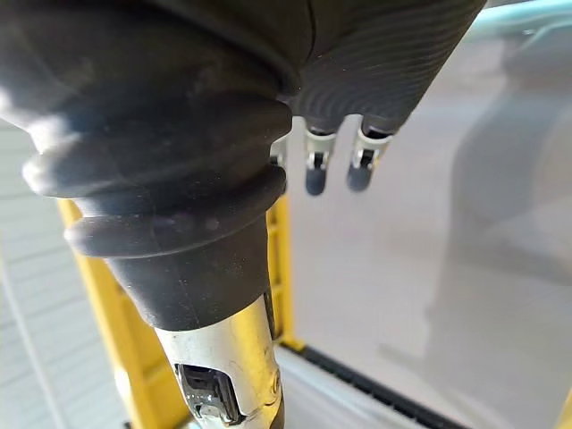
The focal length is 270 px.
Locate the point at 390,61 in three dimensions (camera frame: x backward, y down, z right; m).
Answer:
(-0.073, -0.045, 0.031)

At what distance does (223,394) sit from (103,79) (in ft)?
0.314

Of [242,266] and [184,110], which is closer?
[184,110]

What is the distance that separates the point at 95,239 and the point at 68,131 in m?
0.024

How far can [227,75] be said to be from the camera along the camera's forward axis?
0.179 ft

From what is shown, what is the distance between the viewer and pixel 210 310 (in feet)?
0.266

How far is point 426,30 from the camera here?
65mm

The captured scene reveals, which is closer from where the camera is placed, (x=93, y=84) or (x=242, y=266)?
(x=93, y=84)

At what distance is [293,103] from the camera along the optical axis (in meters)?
0.098

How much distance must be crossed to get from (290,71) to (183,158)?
0.032m

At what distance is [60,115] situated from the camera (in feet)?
0.162

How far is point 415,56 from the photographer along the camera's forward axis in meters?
0.072

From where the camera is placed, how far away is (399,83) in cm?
8.3

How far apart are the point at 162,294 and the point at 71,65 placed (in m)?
0.057

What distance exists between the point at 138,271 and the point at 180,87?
0.049 m

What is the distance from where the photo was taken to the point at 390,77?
0.261 feet

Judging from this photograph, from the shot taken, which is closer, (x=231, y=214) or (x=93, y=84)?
(x=93, y=84)

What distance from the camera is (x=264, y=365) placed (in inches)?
3.89

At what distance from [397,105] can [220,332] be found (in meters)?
0.098

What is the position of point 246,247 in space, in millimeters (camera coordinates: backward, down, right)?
(-79, 7, -9)

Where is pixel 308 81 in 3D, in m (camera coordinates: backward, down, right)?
(-0.084, -0.045, 0.010)
